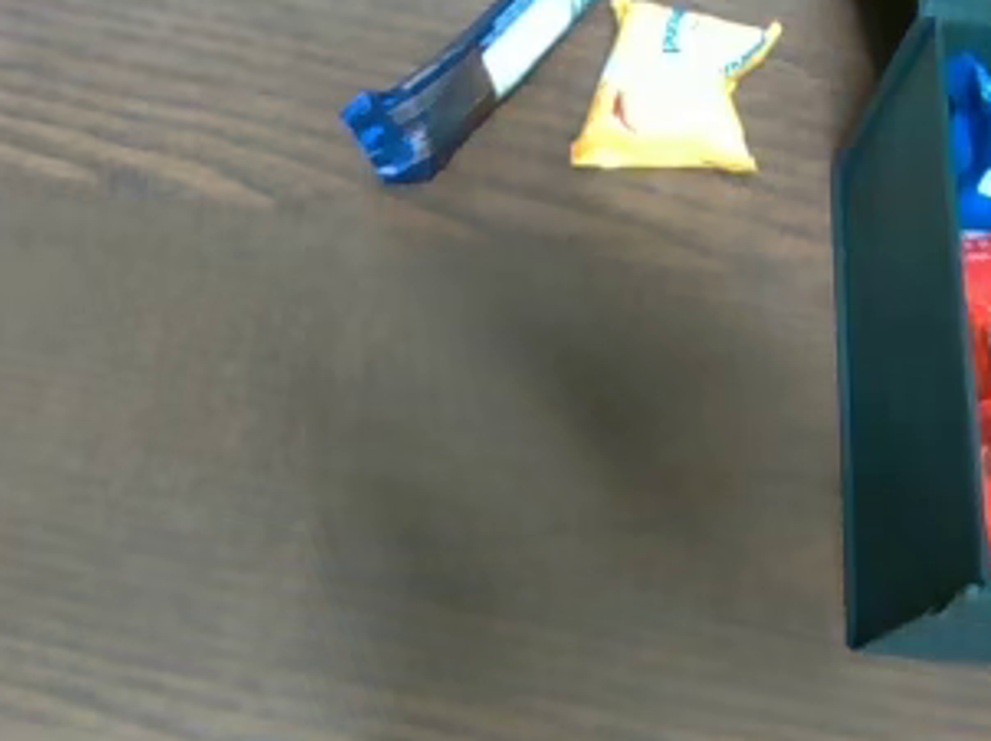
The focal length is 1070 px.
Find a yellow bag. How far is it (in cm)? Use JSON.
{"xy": [664, 126], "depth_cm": 36.5}
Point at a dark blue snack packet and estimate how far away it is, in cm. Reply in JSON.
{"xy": [408, 119], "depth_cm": 35.4}
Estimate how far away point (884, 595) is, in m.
0.31
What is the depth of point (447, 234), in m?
0.37
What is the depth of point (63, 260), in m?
0.35
